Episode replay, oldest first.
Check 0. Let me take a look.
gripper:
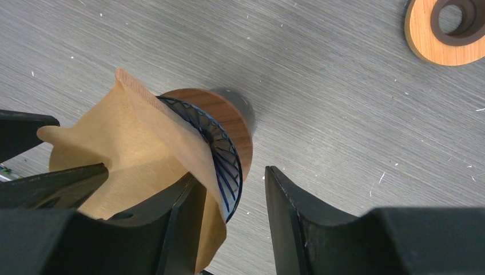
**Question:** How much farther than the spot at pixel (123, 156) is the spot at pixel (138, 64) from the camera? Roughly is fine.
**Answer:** The gap is 192 millimetres.

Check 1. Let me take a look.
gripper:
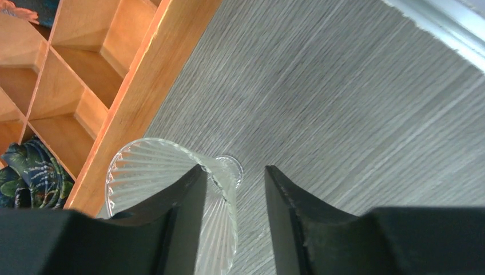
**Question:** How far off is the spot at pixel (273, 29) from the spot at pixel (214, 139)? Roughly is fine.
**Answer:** About 98 millimetres.

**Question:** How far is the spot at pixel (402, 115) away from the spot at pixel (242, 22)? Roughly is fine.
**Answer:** I'd say 127 millimetres.

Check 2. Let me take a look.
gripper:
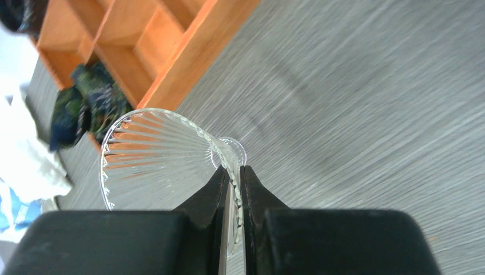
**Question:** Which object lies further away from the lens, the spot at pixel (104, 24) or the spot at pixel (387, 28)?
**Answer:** I think the spot at pixel (104, 24).

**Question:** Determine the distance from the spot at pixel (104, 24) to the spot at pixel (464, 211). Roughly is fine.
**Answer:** roughly 323 millimetres

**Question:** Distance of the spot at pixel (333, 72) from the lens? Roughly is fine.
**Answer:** Roughly 185 millimetres.

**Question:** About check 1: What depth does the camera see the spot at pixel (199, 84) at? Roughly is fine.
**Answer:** Its depth is about 208 millimetres.

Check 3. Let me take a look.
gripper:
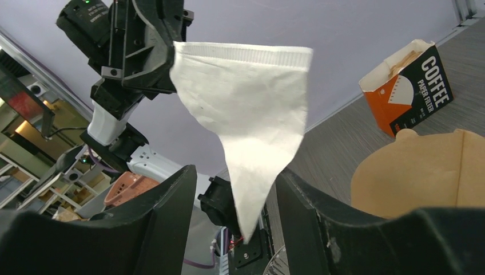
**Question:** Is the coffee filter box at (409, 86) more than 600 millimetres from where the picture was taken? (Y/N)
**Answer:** N

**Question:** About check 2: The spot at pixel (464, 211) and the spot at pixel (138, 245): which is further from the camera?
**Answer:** The spot at pixel (464, 211).

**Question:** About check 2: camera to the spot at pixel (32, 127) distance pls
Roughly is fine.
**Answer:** 420 millimetres from the camera.

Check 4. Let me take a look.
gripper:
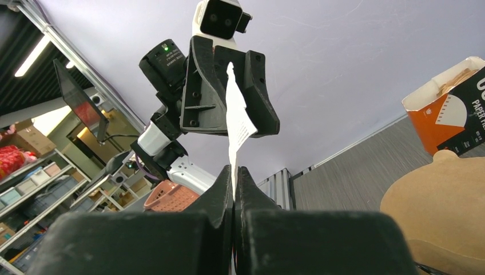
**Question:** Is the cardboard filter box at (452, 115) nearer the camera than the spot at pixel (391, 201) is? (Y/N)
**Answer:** N

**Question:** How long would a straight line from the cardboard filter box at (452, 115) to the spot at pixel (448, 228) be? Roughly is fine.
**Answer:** My estimate is 307 millimetres.

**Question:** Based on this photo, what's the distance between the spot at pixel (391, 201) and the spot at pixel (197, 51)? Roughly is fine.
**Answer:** Roughly 234 millimetres in a straight line.

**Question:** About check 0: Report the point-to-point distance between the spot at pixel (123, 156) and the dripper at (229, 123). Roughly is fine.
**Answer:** Somewhere around 79 millimetres.

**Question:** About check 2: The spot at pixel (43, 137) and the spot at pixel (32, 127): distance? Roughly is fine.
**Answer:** roughly 23 millimetres

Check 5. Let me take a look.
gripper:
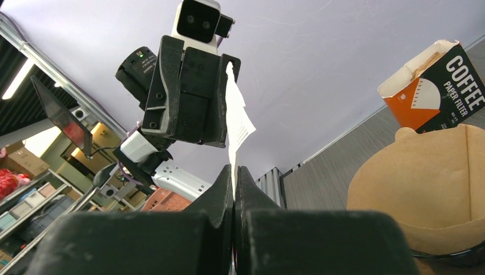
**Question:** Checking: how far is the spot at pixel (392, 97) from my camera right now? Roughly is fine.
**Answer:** I'd estimate 427 millimetres.

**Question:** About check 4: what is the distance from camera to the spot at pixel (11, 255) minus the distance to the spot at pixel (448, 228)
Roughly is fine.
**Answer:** Around 2517 millimetres deeper.

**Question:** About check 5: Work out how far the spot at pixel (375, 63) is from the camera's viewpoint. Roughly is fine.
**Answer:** It's roughly 694 millimetres from the lens.

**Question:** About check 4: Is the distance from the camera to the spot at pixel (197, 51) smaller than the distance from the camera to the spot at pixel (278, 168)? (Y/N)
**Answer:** Y

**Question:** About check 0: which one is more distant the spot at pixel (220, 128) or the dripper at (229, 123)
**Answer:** That would be the dripper at (229, 123).

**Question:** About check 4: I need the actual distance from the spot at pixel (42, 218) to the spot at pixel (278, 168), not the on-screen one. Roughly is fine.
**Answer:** Best guess: 3483 millimetres.

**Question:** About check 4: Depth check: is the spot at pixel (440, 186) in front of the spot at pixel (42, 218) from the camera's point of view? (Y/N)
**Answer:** Y

